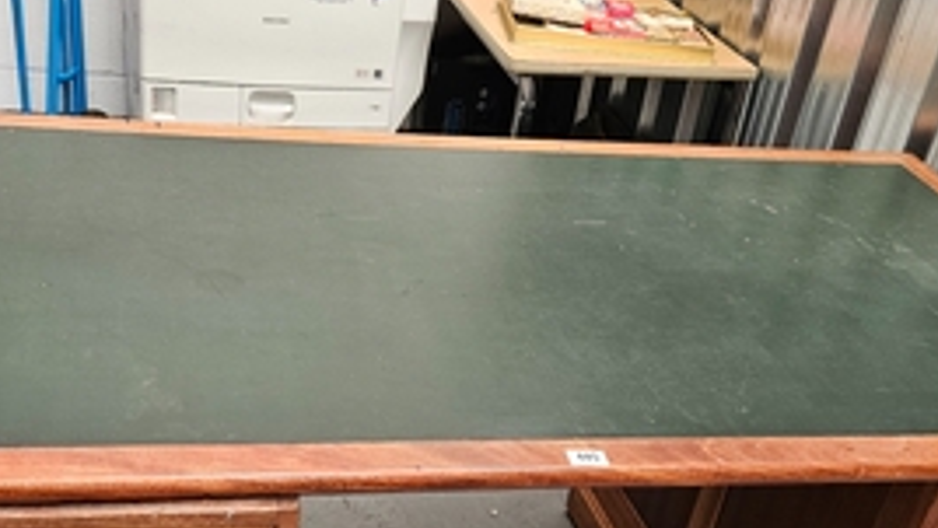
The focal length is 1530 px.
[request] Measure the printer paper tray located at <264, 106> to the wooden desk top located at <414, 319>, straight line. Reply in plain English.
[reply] The vector from the printer paper tray located at <264, 106> to the wooden desk top located at <414, 319> has a length of 1.39 m.
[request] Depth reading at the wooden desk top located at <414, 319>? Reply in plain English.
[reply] Seen from the camera, the wooden desk top located at <414, 319> lies at a depth of 1.70 m.
